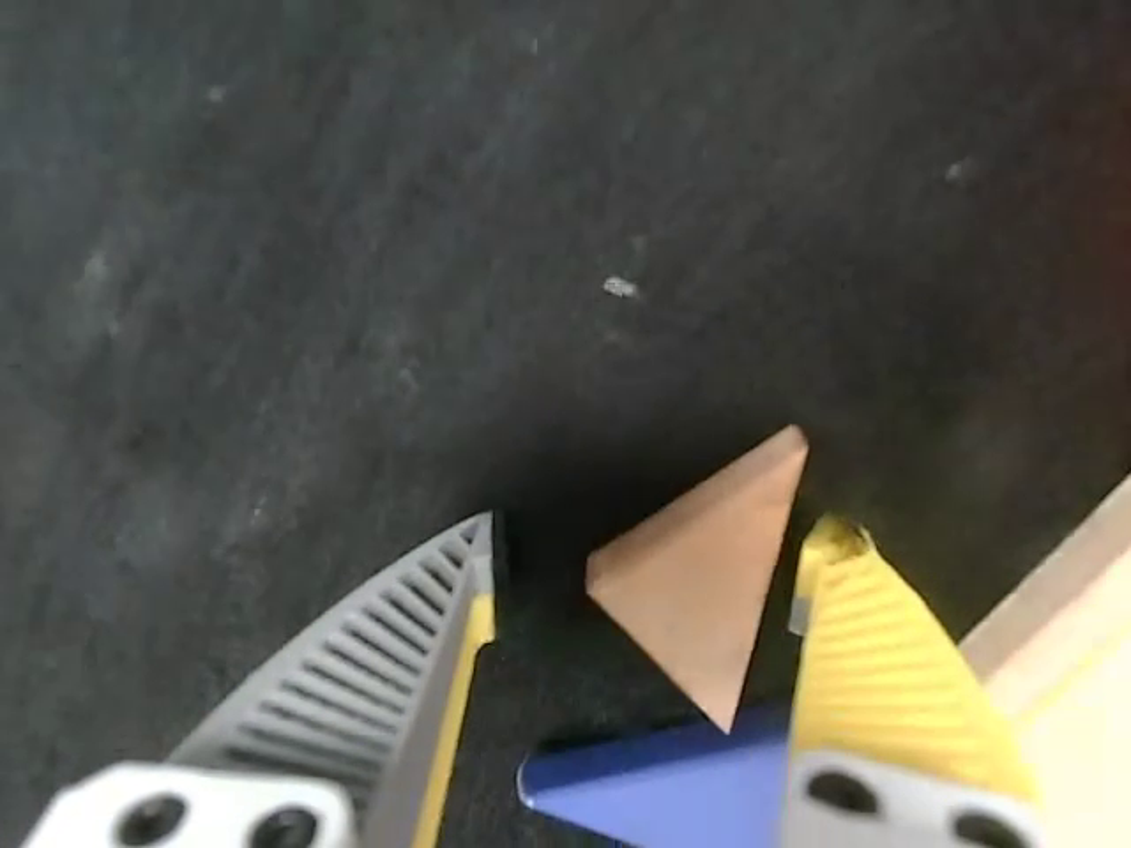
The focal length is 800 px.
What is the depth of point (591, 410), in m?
0.107
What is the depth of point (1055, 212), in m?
0.098
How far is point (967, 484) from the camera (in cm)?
11.3
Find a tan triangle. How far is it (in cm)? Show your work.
Pixel: (707, 566)
Opposite edges: (617, 538), (770, 581)
Span in the image = sqrt((770 - 617)**2 + (581 - 538)**2) = 159 px
Real span ~ 2.2 cm
Distance from the camera = focal length * real span / span in the image = 800 * 2.2 / 159 = 11.1 cm
